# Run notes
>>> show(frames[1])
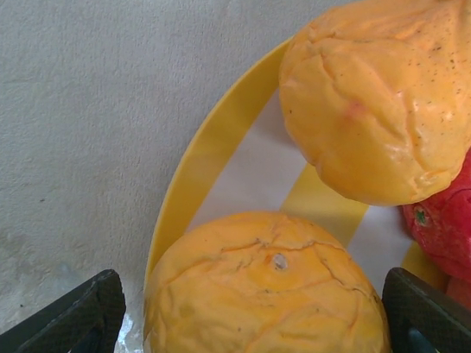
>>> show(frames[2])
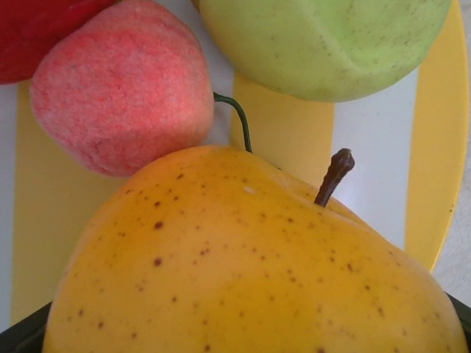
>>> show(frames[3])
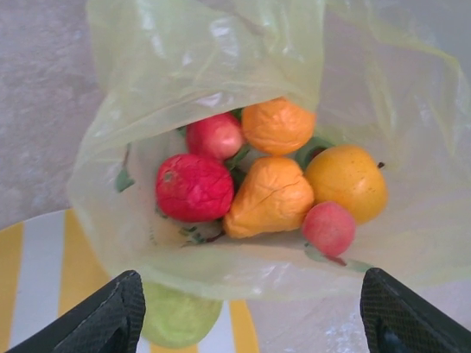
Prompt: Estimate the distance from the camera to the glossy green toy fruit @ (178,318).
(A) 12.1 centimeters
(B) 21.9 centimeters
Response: (B)

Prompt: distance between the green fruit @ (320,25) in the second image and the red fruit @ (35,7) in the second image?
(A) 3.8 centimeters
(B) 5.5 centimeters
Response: (B)

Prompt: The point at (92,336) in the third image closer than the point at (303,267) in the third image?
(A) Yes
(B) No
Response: (A)

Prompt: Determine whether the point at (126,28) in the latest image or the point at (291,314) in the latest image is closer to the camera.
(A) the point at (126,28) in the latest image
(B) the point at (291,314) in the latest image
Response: (A)

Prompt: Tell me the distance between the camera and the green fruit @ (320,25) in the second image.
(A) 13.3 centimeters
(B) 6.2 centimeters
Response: (B)

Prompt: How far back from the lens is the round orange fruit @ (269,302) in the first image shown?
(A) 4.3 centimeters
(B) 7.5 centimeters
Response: (B)

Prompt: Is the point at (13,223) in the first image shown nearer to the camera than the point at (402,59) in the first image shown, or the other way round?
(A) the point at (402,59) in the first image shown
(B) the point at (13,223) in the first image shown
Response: (A)

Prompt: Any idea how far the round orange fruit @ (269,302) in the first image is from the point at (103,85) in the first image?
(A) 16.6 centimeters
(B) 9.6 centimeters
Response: (B)

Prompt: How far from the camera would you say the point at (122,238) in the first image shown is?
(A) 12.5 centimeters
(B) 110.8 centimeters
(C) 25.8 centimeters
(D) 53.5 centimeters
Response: (A)

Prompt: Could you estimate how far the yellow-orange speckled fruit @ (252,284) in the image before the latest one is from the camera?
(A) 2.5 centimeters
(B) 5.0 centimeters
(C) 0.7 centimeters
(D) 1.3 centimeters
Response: (B)

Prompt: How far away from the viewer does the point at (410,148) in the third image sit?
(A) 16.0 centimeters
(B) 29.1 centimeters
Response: (B)

